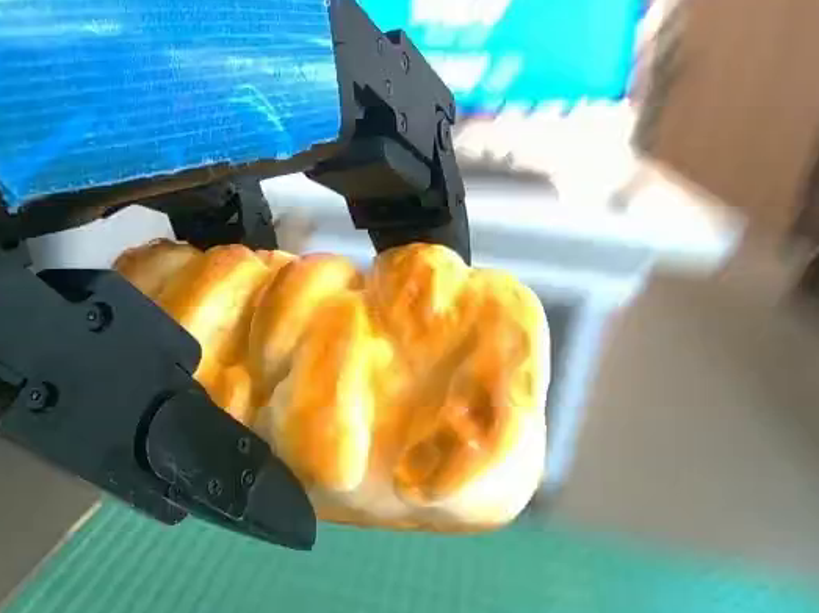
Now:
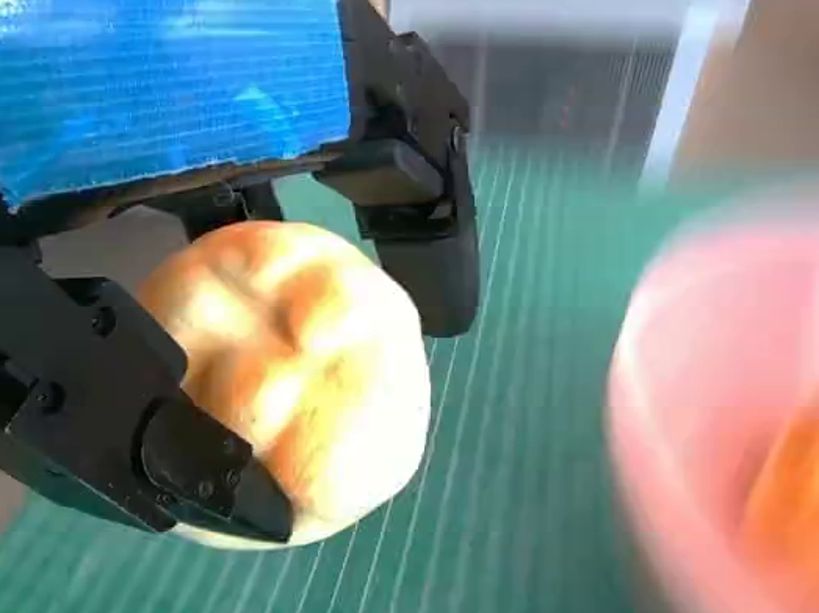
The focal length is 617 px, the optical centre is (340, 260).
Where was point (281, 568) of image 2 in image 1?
out of view
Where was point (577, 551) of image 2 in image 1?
out of view
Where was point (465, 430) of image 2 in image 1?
out of view
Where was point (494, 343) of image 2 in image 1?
out of view
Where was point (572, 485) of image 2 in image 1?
out of view
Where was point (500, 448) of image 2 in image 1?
out of view
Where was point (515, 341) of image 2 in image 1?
out of view
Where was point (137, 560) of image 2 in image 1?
out of view
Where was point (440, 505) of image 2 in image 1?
out of view
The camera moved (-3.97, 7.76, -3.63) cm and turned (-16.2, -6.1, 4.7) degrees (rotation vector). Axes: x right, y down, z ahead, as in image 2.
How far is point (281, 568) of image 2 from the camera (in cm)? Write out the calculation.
Match in image 1: out of view, so can't triangulate
Depth ≈ 21.7 cm
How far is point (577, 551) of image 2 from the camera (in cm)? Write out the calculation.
Match in image 1: out of view, so can't triangulate
Depth ≈ 22.1 cm
